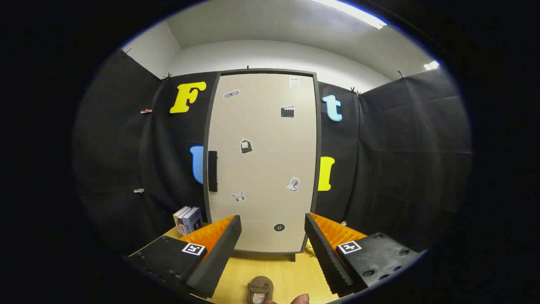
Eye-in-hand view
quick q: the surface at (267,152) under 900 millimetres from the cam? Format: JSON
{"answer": true}

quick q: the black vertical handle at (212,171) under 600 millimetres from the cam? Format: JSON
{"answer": true}

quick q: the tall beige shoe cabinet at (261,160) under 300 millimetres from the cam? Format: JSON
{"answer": false}

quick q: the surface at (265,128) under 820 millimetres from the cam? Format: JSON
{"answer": true}

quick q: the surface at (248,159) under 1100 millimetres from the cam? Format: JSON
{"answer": true}

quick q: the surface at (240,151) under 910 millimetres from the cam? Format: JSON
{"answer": true}

